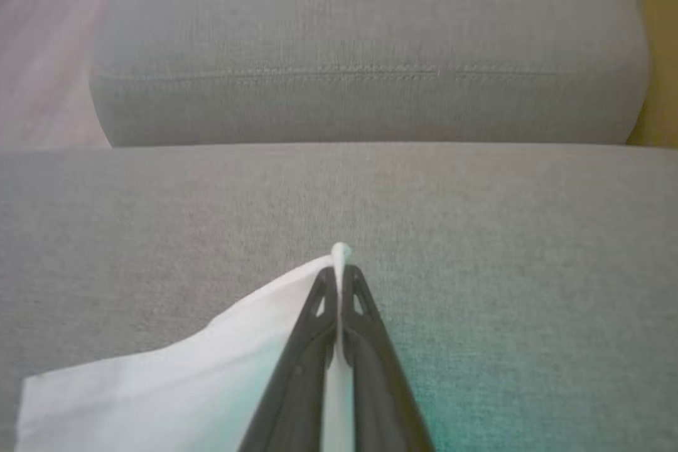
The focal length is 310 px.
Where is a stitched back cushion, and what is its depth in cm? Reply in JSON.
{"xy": [366, 75], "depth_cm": 24.8}
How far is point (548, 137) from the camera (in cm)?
26.6
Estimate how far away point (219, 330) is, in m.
0.128
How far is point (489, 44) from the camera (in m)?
0.237
